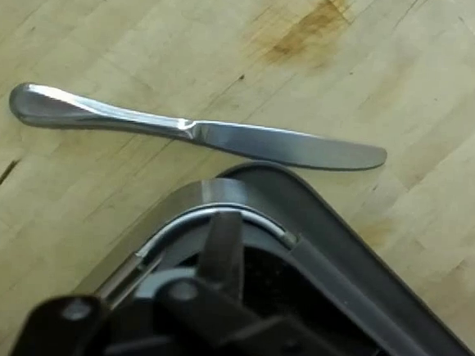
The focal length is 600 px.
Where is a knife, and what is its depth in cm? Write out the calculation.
Pixel: (194, 130)
Edge pixels: (9, 101), (385, 160)
Apparent size = √((385 - 9)² + (160 - 101)²) = 381 px
Physical size ≈ 25.0 cm
Distance from the camera = focal length × physical size / apparent size = 600 × 25.0 / 381 = 39.4 cm
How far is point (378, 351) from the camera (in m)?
0.283
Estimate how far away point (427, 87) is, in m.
0.415
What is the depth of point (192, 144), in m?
0.402
